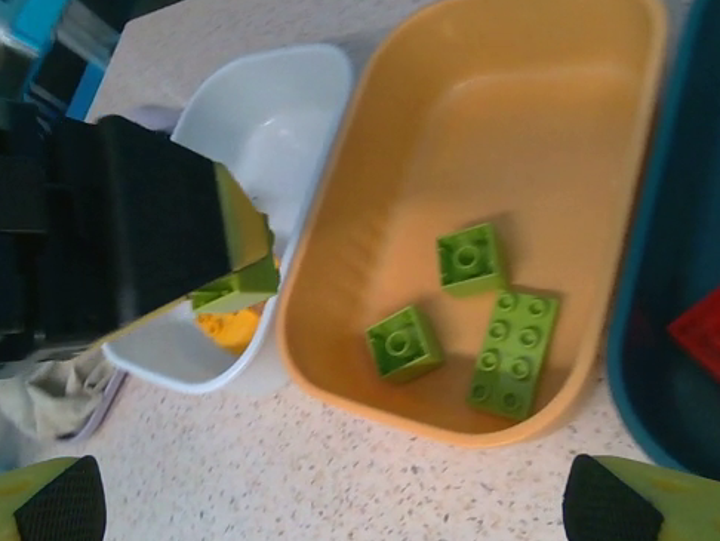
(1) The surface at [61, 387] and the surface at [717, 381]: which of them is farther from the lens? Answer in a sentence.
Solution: The surface at [61, 387] is further away.
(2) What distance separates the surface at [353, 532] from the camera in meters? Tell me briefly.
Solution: Around 0.317 m.
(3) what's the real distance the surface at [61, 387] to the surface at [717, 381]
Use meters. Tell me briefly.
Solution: Best guess: 0.435 m.
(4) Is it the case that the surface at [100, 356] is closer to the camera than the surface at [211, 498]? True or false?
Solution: False.
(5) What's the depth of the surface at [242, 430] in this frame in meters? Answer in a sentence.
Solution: I'd estimate 0.384 m.
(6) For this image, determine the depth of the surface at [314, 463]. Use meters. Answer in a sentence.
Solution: The camera is 0.346 m from the surface at [314, 463].
